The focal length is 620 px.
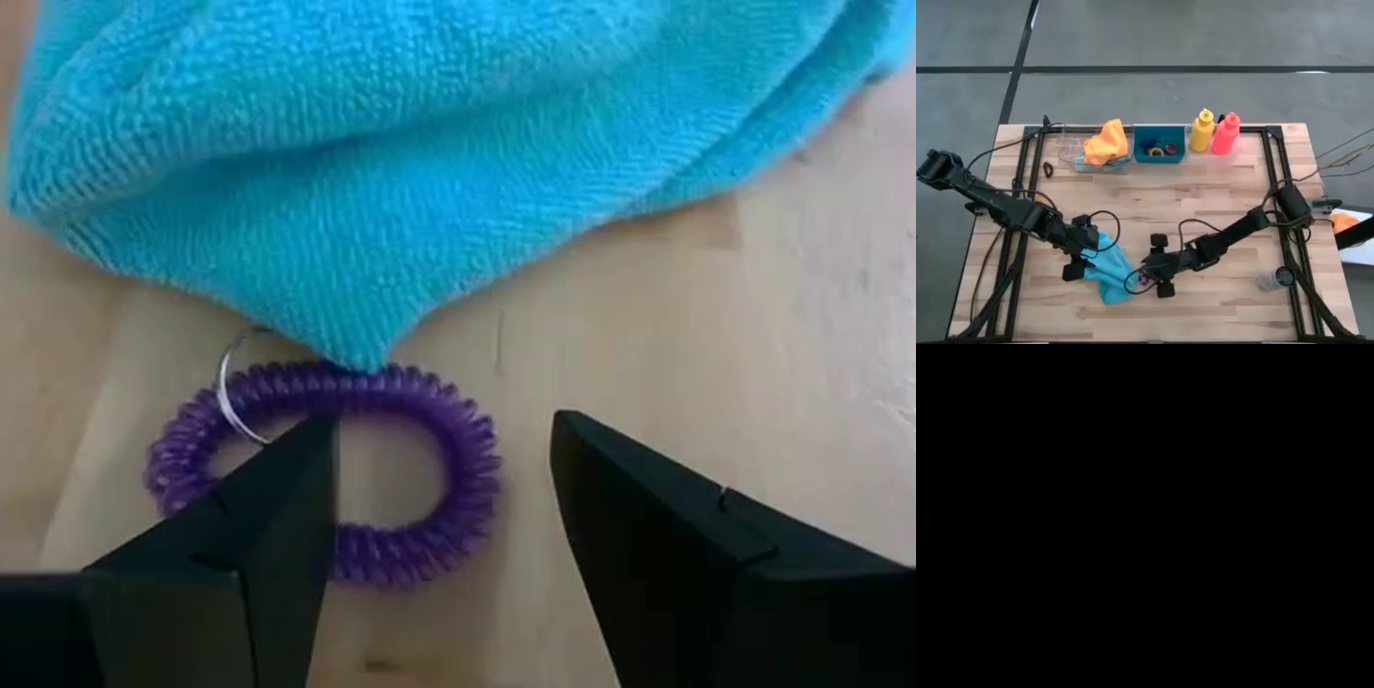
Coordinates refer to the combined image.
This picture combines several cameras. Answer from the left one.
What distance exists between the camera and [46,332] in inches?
4.35

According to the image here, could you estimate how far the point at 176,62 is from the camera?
8.0 centimetres

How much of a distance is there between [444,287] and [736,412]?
6.1cm

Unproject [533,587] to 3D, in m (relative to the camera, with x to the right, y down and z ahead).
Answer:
(0.012, 0.040, 0.103)

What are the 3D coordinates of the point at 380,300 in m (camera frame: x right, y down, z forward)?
(-0.013, -0.007, 0.105)

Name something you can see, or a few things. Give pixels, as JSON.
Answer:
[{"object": "purple coil ring", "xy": [463, 456]}]

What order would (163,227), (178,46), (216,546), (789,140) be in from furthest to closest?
(789,140)
(163,227)
(178,46)
(216,546)

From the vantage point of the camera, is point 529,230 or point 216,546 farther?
point 529,230

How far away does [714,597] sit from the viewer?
2.53 inches

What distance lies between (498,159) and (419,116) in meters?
0.017

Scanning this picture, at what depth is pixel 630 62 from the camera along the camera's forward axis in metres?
0.118

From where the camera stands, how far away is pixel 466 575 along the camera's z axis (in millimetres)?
102

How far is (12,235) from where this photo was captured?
0.119 metres

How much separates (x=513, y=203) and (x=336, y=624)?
7.7 centimetres

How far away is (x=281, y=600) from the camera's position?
0.231ft

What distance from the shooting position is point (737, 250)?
0.464 ft

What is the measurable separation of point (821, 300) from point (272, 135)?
0.117 metres

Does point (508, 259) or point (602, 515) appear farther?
point (508, 259)
